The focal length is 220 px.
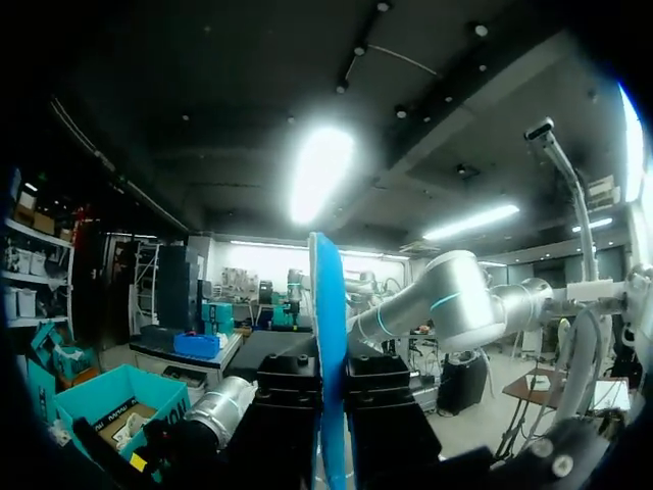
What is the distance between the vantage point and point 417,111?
5.196 feet

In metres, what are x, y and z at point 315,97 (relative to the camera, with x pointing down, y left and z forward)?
(-1.362, 0.155, 1.536)

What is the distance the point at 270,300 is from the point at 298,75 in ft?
12.957

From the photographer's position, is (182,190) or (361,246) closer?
(182,190)

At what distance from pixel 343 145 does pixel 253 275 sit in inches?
137.35

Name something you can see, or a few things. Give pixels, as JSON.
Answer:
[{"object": "insole", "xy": [329, 348]}]

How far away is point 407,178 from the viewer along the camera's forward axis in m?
2.638

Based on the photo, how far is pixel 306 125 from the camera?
73.54 inches

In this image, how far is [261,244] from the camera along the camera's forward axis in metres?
4.572

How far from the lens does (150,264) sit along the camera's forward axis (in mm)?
2921

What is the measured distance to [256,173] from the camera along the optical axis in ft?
8.560

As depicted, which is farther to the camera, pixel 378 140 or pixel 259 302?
pixel 259 302

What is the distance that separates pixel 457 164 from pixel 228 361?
3.093 m

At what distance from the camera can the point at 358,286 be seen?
1307 mm

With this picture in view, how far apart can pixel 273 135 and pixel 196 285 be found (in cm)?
167.4

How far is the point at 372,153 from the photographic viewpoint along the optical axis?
226.3cm

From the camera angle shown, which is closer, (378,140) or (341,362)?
(341,362)

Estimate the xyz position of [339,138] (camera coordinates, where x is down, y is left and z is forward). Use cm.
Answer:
(-96.4, -5.0, 164.5)
